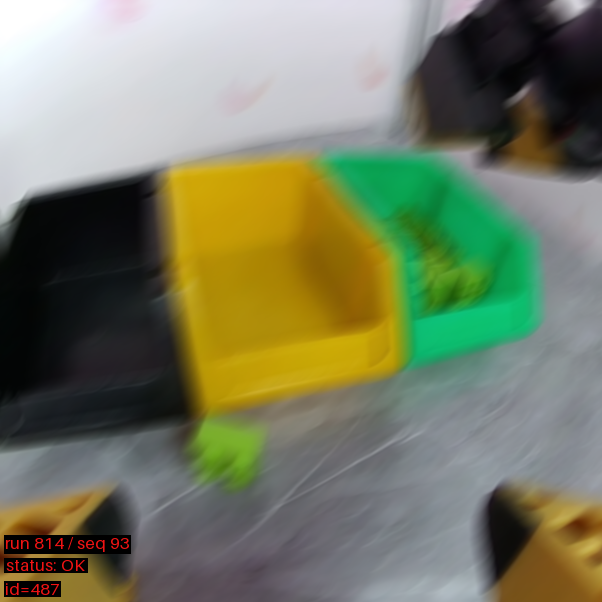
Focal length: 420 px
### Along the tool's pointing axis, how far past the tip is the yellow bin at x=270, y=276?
approximately 24.1 cm

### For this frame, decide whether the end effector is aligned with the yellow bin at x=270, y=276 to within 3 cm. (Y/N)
N

